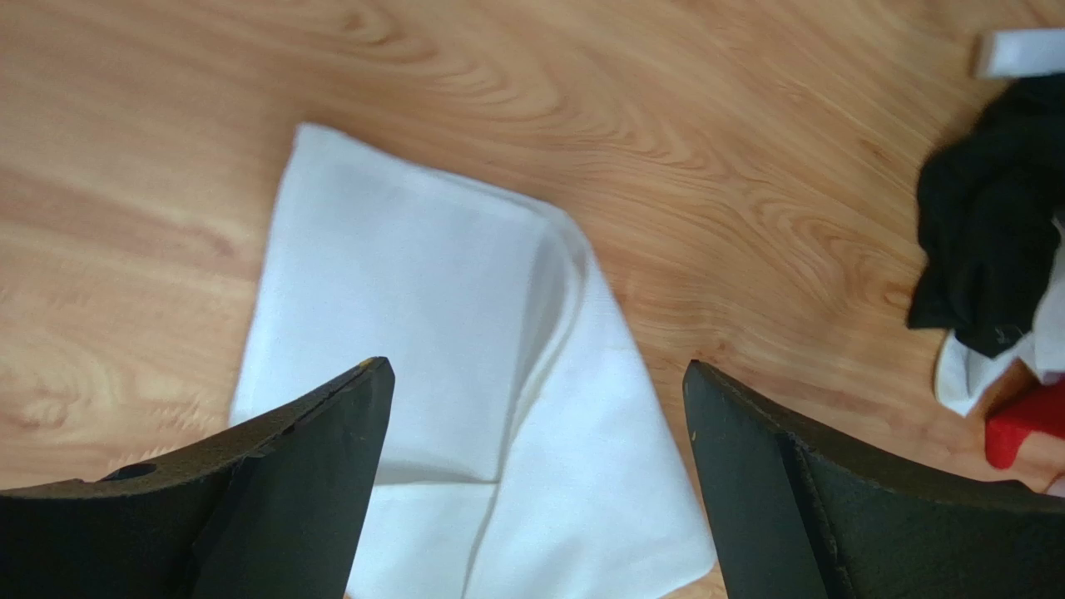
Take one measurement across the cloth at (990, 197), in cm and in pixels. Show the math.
Actual size ≈ 19.7 cm
Opposite edges: (979, 352), (997, 99)
Apparent size = √((997 − 979)² + (352 − 99)²) = 254 px
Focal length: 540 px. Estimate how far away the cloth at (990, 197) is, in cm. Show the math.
Distance from the camera = focal length × actual size / apparent size = 540 × 19.7 / 254 = 41.9 cm
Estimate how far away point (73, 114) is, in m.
0.206
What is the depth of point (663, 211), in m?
0.321
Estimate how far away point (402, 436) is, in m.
0.296
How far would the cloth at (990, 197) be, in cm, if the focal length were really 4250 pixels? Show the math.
Distance from the camera = focal length × actual size / apparent size = 4250 × 19.7 / 254 = 329.6 cm
